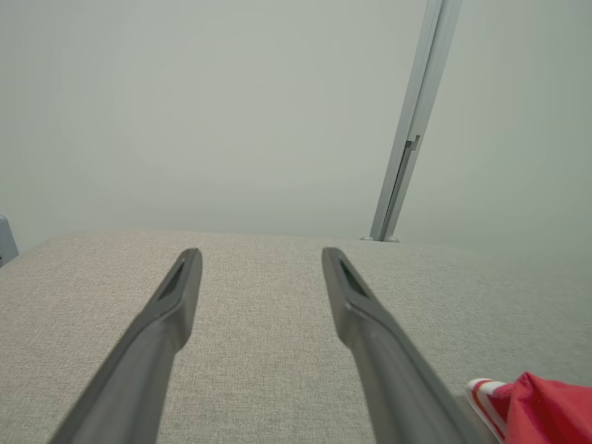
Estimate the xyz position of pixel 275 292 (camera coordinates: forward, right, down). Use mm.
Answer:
(328, -22, 78)

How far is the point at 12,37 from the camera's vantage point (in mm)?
557

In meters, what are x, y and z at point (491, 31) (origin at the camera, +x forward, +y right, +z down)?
(0.660, 0.408, -0.399)

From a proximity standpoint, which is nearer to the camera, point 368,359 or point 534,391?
point 368,359

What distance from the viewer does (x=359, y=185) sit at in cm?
77.1

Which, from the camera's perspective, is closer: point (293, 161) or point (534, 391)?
point (534, 391)

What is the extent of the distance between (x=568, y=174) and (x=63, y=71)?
1.22 m

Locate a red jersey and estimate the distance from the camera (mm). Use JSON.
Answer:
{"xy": [565, 414], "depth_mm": 170}

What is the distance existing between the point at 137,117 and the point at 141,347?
721 millimetres

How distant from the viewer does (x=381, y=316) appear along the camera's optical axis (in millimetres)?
76

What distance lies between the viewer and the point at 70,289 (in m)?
0.30

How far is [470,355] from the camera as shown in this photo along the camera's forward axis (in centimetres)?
27.6

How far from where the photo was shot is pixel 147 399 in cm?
5.7

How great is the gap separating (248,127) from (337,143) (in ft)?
0.69

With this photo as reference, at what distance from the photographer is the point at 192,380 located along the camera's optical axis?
0.708 feet

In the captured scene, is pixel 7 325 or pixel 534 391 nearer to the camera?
pixel 534 391

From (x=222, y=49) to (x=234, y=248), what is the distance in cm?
44.8

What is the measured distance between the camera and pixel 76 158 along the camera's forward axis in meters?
0.67
